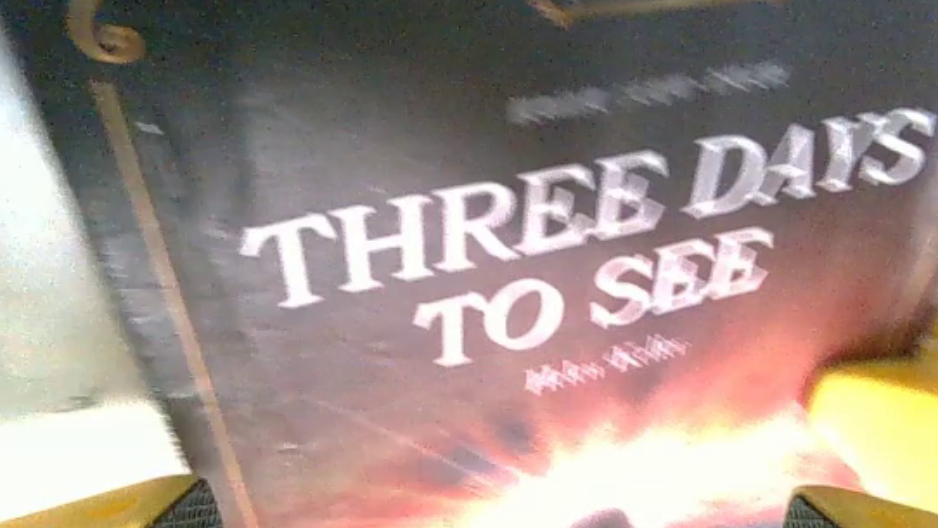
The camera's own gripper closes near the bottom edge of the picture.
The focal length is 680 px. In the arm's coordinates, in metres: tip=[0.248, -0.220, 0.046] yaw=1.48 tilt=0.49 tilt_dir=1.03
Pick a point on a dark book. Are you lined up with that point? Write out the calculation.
Dark book: at (499, 170)
Spot straight below the gripper: (429, 384)
Error right in the picture ≈ 0.013 m
Error up in the picture ≈ 0.037 m
Picture right, in the arm's axes = (cos(yaw), sin(yaw)) = (cos(1.48), sin(1.48)) = (0.091, 0.996)
Picture up, in the arm's axes = (-sin(yaw), cos(yaw)) = (-0.996, 0.091)
Move = error right × picture right + error up × picture up = 0.013 × (0.091, 0.996) + 0.037 × (-0.996, 0.091) = (-0.036, 0.016) m
Goal = tip + move = (0.248, -0.220) + (-0.036, 0.016) = (0.212, -0.204) m
Distance to move = √((-0.036)² + 0.016²) = 0.039 m
Lined up (within 0.02 m)? 0.039 ≥ 0.02, so no
